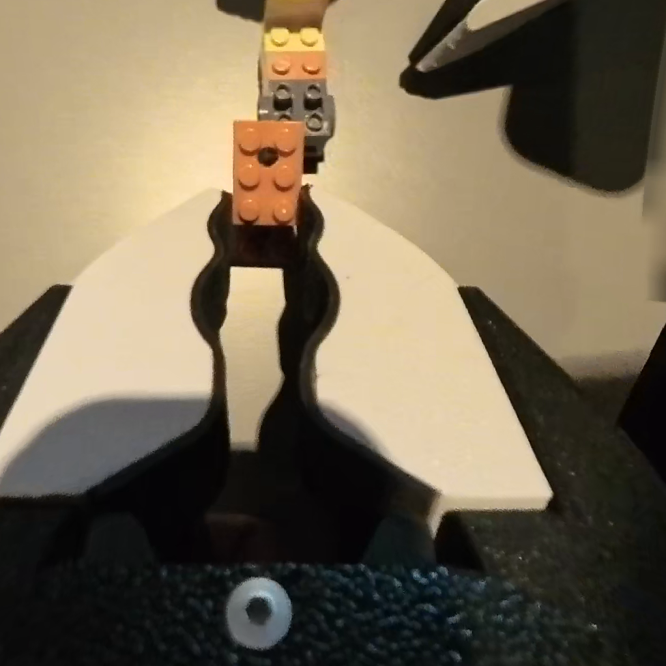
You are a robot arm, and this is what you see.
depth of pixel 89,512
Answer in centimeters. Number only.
6.3
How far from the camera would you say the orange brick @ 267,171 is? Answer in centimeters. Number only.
12.0
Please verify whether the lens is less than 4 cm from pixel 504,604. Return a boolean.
false
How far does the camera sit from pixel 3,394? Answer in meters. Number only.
0.072
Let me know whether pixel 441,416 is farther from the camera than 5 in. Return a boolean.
false
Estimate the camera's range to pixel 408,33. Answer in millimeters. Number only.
163
